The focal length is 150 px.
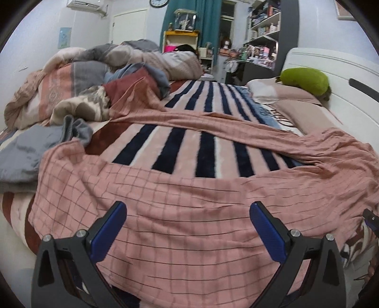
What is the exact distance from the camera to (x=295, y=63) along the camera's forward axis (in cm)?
84.4

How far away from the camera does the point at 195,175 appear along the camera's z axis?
8.60 inches

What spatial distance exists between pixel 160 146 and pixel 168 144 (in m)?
0.017

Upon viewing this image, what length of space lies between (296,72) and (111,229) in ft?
3.552

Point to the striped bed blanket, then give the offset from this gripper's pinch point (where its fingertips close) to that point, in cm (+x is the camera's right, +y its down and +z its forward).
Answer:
(184, 141), offset (-0.7, -7.0, 16.1)

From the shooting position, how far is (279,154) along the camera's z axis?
0.298 m

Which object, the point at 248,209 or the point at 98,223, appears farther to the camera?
the point at 248,209

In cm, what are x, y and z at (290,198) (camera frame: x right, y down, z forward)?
(16.1, 6.2, 18.0)

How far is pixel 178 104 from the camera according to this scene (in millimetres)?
507

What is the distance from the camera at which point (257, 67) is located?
113.4 centimetres

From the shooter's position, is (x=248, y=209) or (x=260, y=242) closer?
(x=260, y=242)

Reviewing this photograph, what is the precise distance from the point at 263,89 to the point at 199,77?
0.614 meters

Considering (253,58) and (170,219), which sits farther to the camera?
(253,58)

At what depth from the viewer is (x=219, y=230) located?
0.482 ft

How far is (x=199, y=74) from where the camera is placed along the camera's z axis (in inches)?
43.16

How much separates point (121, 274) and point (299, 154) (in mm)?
398

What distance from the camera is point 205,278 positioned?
103 millimetres

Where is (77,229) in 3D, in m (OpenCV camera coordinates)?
(-0.113, 0.071, 0.103)
